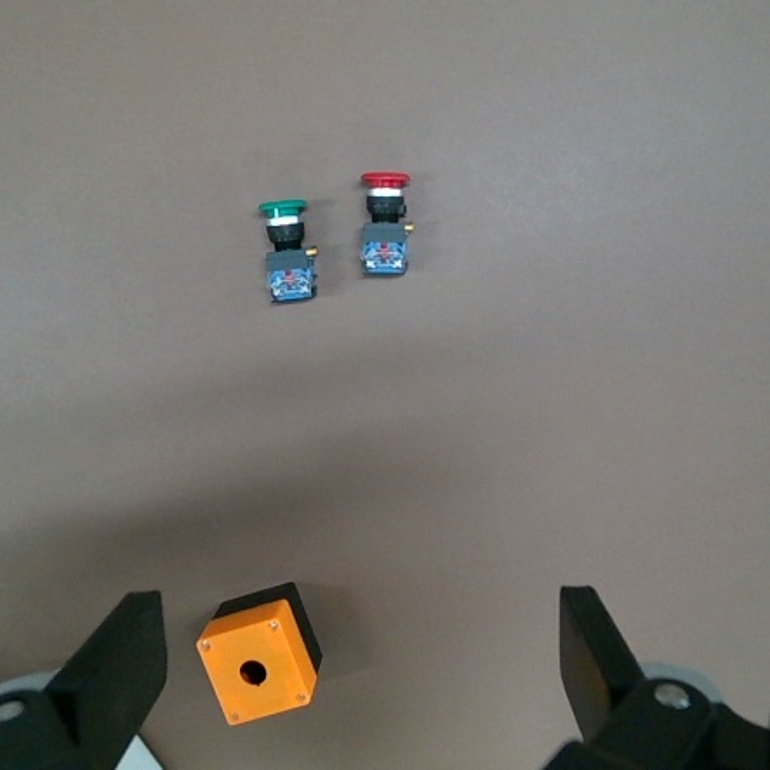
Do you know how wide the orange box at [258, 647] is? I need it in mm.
roughly 89 mm
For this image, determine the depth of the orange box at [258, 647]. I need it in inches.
21.0 in, roughly.
